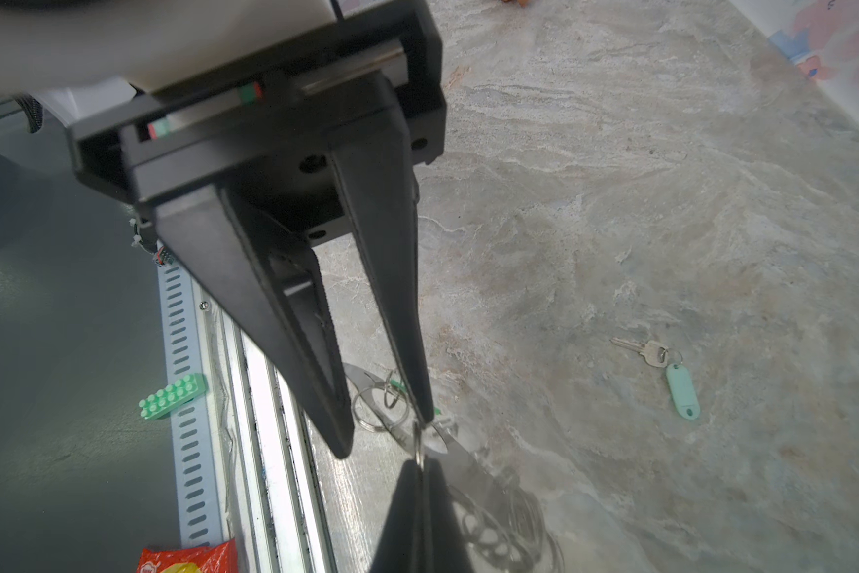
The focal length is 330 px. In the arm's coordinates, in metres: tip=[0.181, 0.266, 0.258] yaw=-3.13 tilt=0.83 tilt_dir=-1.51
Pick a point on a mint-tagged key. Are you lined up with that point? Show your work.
Mint-tagged key: at (677, 373)
Going straight down, the gripper lands at: (440, 441)
Offset right in the picture ~ 0.237 m
Offset up in the picture ~ 0.059 m
Picture right, in the arm's axes = (cos(yaw), sin(yaw)) = (cos(-3.13), sin(-3.13)) = (-1.000, -0.012)
Picture up, in the arm's axes = (-sin(yaw), cos(yaw)) = (0.012, -1.000)
Move = offset right * picture right + offset up * picture up = 0.237 * (-1.000, -0.012) + 0.059 * (0.012, -1.000) = (-0.236, -0.062) m
Target = tip + move = (0.181, 0.266) + (-0.236, -0.062) = (-0.055, 0.204) m
Length of the move = sqrt((-0.236)**2 + (-0.062)**2) = 0.244 m
Lined up (within 0.02 m)? 0.244 >= 0.02, so no
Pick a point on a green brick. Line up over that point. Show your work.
Green brick: at (187, 388)
Going straight down, the gripper lands at: (440, 441)
Offset right in the picture ~ -0.259 m
Offset up in the picture ~ 0.045 m
Picture right, in the arm's axes = (cos(yaw), sin(yaw)) = (cos(-3.13), sin(-3.13)) = (-1.000, -0.012)
Picture up, in the arm's axes = (-sin(yaw), cos(yaw)) = (0.012, -1.000)
Move = offset right * picture right + offset up * picture up = -0.259 * (-1.000, -0.012) + 0.045 * (0.012, -1.000) = (0.260, -0.042) m
Target = tip + move = (0.181, 0.266) + (0.260, -0.042) = (0.441, 0.224) m
Length of the move = sqrt(0.260**2 + (-0.042)**2) = 0.263 m
Already lined up (within 0.02 m)? 0.263 >= 0.02, so no
